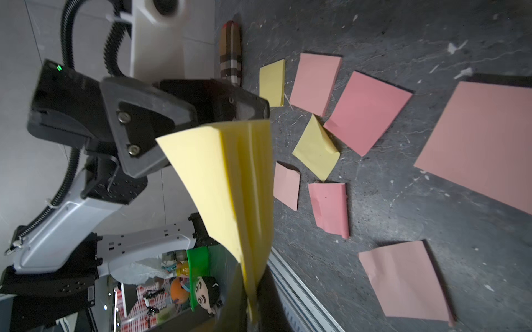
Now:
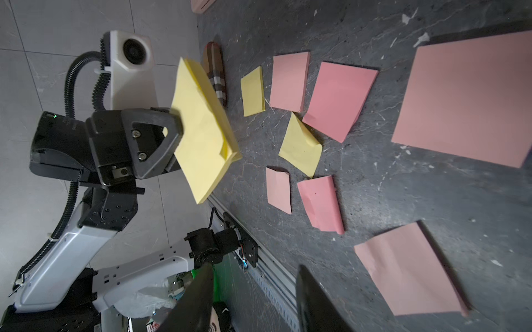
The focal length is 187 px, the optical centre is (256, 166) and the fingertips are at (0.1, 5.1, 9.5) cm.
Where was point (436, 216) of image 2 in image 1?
[442, 239]
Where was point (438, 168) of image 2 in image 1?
[453, 197]
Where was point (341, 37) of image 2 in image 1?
[379, 51]
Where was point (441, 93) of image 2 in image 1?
[473, 131]
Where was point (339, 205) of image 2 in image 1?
[347, 212]
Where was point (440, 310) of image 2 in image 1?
[429, 318]
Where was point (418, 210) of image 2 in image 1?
[426, 231]
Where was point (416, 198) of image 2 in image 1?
[426, 219]
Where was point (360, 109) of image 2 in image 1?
[386, 128]
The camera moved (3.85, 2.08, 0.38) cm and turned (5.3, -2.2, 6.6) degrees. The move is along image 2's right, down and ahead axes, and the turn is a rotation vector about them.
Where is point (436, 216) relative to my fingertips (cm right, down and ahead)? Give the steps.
In image 1: (442, 239)
Lens distortion: small
With the camera's turn undone = (442, 239) rotated by (-5.3, 2.2, -6.6) degrees = (473, 239)
Disparity in x = 473 - 436 = 37 px
Pixels from centre = 473 - 256 = 217 px
Depth = (focal length * move right - pixels from centre * move ahead) / disparity = (187 * 3.85 - 217 * 0.38) / 37 = (719.95 - 82.46) / 37 = 637.49 / 37 = 17.2 cm
Right of the camera ~ 16.7 cm
Down from the camera ~ 4.3 cm
From the fingertips = (right, down, depth) - fingertips = (16.7, 4.3, 17.2) - (0.1, 5.1, 9.5) = (16.6, -0.8, 7.7) cm
Between the fingers? no
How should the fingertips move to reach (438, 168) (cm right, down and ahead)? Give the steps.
In image 1: (453, 197)
Lens distortion: small
With the camera's turn undone = (453, 197) rotated by (-5.3, 2.2, -6.6) degrees = (475, 192)
Disparity in x = 475 - 438 = 37 px
Pixels from centre = 475 - 256 = 219 px
Depth = (focal length * move right - pixels from centre * move ahead) / disparity = (187 * 3.85 - 219 * 0.38) / 37 = (719.95 - 83.22) / 37 = 636.73 / 37 = 17.2 cm
Right of the camera = (x - centre x) * depth / focal length = (438 - 256) * 17.2 / 187 = 16.7 cm
Down from the camera = (y - centre y) * depth / focal length = (168 - 166) * 17.2 / 187 = 0.2 cm
From the fingertips = (right, down, depth) - fingertips = (16.7, 0.2, 17.2) - (0.1, 5.1, 9.5) = (16.6, -4.9, 7.7) cm
Between the fingers? no
